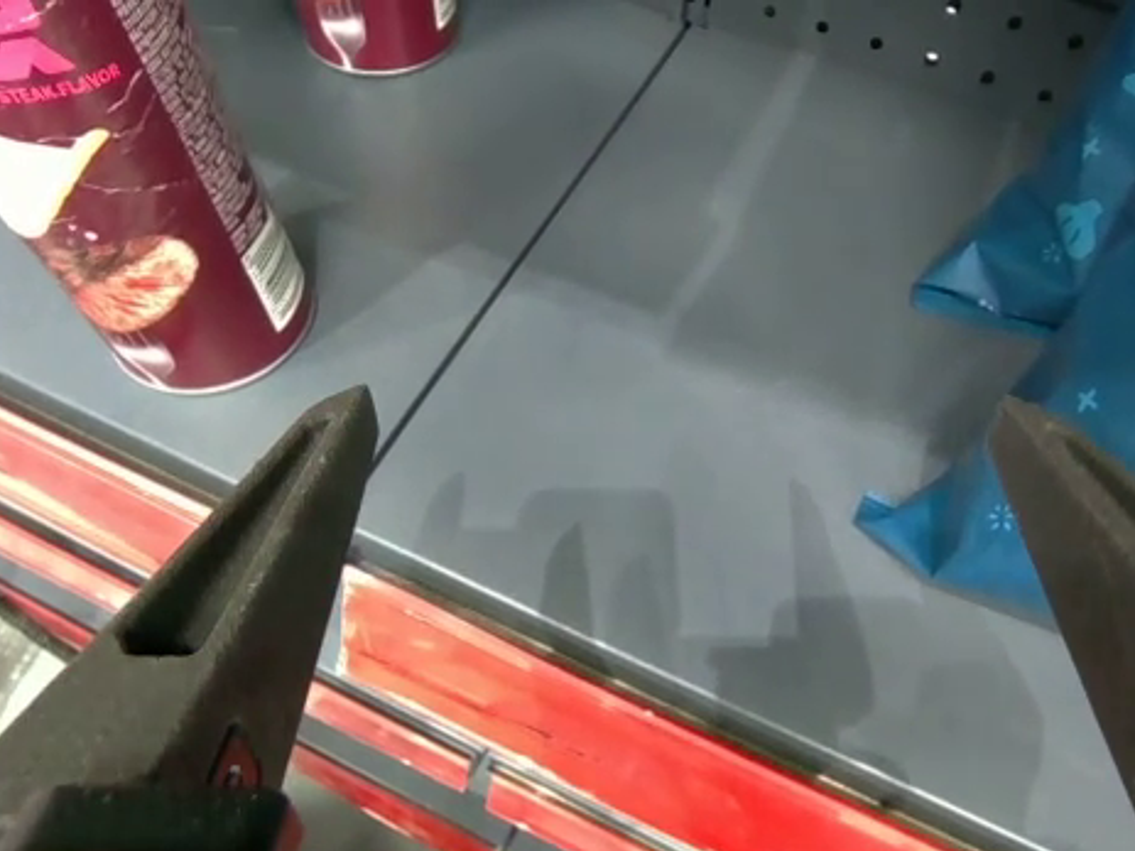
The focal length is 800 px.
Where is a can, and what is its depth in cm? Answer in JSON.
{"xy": [60, 89], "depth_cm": 17.1}
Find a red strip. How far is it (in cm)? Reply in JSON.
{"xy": [665, 773], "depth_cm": 22.6}
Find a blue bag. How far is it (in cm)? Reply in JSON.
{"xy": [1008, 278], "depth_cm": 28.4}
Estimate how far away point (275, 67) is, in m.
0.369
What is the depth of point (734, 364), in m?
0.288
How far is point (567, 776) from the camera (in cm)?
24.1
